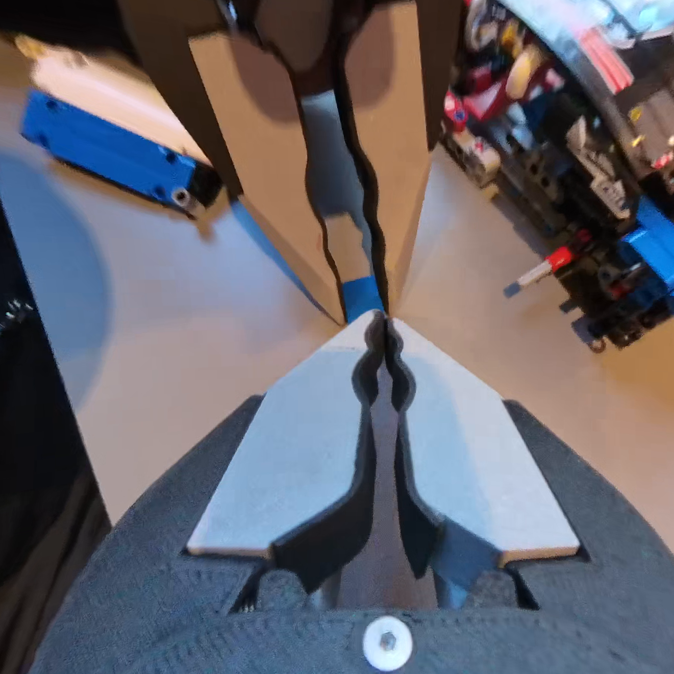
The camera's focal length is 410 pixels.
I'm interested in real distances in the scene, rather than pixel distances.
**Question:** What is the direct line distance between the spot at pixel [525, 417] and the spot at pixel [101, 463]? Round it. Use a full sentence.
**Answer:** The 3D distance between the spot at pixel [525, 417] and the spot at pixel [101, 463] comes to 17 cm.

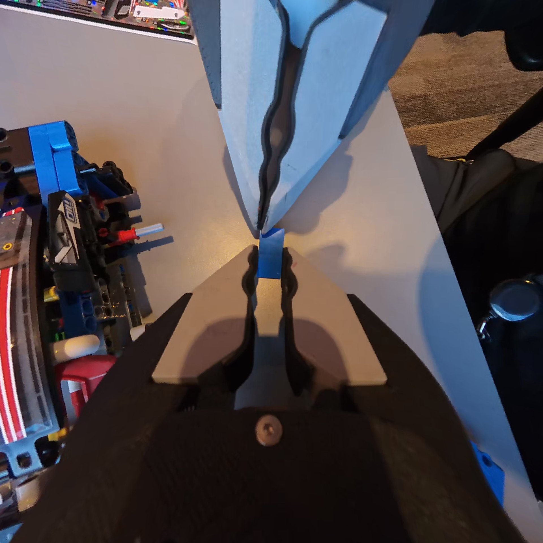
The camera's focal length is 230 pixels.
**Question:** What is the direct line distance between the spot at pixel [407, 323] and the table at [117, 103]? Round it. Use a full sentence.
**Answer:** The 3D distance between the spot at pixel [407, 323] and the table at [117, 103] comes to 26 cm.

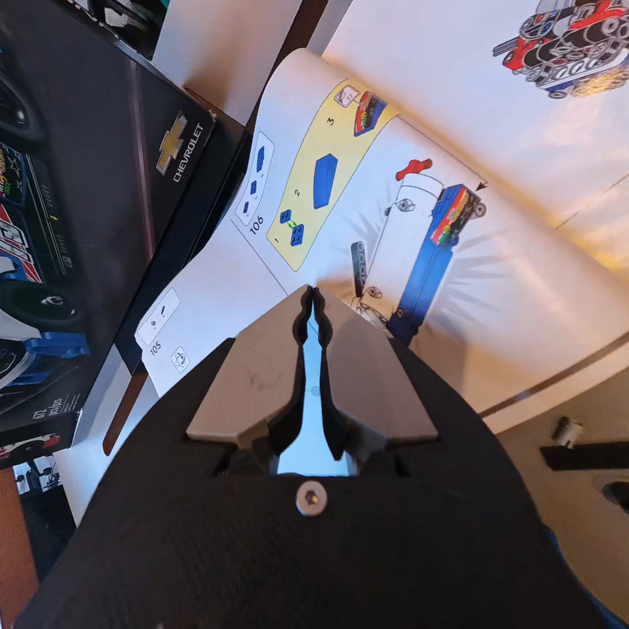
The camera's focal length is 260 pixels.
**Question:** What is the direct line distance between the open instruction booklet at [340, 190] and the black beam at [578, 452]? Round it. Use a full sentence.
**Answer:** The 3D distance between the open instruction booklet at [340, 190] and the black beam at [578, 452] comes to 15 cm.

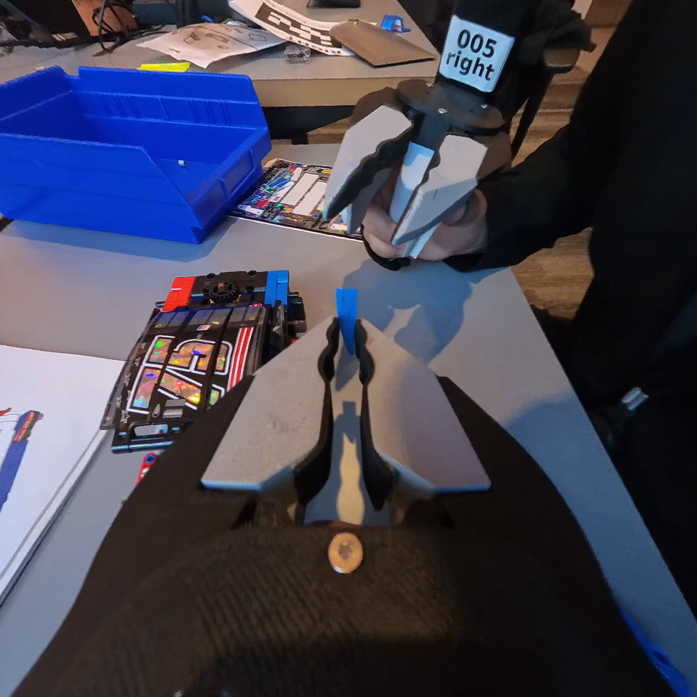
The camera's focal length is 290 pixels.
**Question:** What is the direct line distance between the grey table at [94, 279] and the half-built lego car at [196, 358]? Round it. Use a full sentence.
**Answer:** The 3D distance between the grey table at [94, 279] and the half-built lego car at [196, 358] comes to 24 cm.

